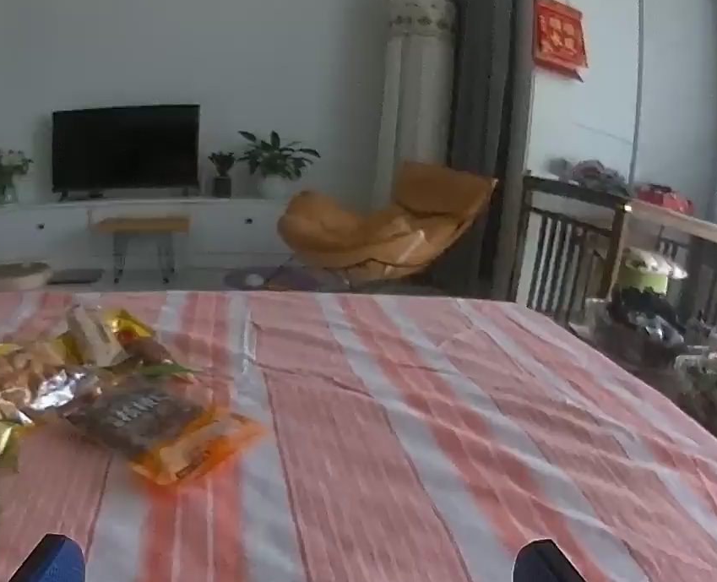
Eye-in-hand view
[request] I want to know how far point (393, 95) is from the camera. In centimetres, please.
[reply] 298.2 cm.
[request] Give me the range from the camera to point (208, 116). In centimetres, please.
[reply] 297.9 cm.
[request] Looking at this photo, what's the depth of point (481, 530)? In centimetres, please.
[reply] 28.0 cm.
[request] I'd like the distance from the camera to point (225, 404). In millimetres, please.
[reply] 393 mm.
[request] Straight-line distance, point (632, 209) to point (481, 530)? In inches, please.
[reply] 76.5 in.
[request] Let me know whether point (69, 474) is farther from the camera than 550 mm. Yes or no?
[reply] No.
